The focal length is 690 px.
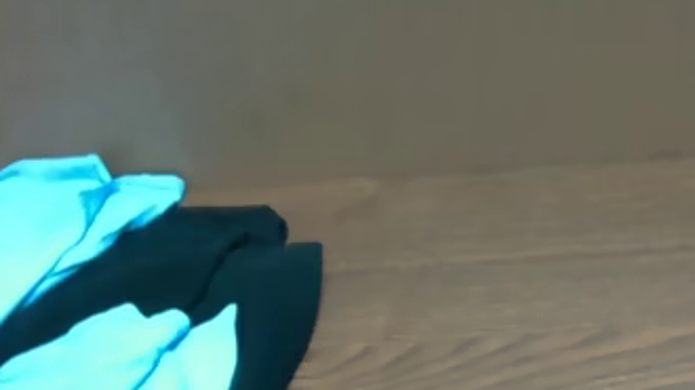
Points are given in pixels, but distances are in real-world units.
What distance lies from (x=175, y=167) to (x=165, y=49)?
10.7 cm

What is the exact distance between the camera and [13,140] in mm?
647

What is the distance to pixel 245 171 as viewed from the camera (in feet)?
2.096

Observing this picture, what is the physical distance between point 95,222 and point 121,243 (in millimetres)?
43

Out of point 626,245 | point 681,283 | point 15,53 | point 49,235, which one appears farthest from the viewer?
point 15,53

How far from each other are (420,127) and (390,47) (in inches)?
2.91

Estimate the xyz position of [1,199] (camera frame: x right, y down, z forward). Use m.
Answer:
(-0.280, 0.006, 0.608)

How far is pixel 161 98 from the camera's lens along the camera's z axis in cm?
61.1

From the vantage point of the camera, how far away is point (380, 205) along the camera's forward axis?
57.1 cm

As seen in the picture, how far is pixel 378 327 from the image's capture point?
1.359ft

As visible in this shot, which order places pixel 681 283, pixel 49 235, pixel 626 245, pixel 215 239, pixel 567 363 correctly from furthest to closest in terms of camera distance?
1. pixel 49 235
2. pixel 215 239
3. pixel 626 245
4. pixel 681 283
5. pixel 567 363

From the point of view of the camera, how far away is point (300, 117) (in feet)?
1.991

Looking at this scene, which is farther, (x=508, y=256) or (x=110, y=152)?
(x=110, y=152)

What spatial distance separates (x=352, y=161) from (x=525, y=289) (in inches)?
9.43

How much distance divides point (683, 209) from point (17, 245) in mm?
505

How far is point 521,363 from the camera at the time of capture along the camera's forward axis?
36.4 cm

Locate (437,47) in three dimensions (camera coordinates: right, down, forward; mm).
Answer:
(74, -119, 563)

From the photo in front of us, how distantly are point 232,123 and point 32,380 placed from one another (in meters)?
0.285

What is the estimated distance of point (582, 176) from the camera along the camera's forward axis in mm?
572

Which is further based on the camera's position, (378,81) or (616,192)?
(378,81)

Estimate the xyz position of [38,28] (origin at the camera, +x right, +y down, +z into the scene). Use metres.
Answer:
(-0.238, -0.129, 0.591)

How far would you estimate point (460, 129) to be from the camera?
0.597m

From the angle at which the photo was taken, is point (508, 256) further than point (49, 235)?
No
